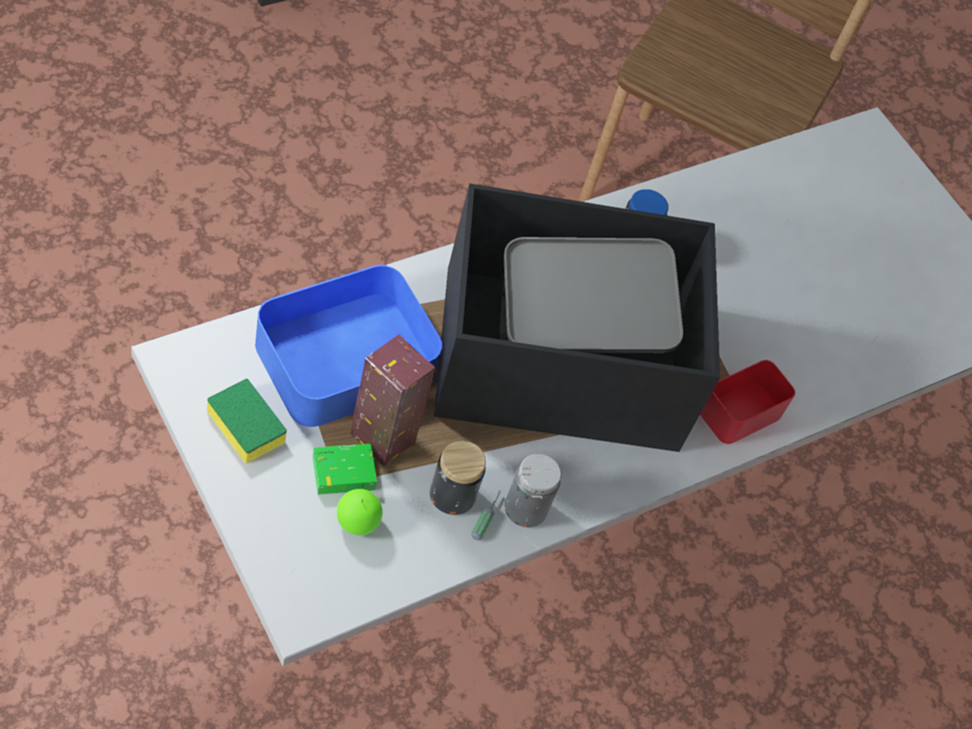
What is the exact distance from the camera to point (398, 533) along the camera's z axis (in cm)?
229.0

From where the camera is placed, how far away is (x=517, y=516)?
2.310m

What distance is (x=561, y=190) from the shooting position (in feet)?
12.662

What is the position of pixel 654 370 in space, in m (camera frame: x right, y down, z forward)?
(0.251, 0.009, 2.276)

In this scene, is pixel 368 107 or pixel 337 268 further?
pixel 368 107

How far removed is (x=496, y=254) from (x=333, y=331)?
30.1cm

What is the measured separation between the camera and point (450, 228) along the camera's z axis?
3729mm

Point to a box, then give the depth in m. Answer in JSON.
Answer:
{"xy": [391, 398], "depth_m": 2.209}

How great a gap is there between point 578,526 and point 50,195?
180.1cm

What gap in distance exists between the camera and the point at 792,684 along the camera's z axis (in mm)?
3204

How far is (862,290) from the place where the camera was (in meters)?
2.722

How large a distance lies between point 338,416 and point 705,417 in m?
0.600

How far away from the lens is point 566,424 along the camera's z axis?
241.1 cm

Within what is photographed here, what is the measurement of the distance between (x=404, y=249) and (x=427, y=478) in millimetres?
1393

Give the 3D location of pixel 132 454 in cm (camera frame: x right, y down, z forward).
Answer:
(-74.7, 19.1, 323.2)

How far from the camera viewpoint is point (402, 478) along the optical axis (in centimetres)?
234.4

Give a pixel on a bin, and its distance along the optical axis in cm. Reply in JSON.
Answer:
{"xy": [337, 338], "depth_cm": 246.2}

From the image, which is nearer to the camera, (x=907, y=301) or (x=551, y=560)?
(x=907, y=301)

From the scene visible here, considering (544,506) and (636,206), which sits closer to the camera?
(544,506)
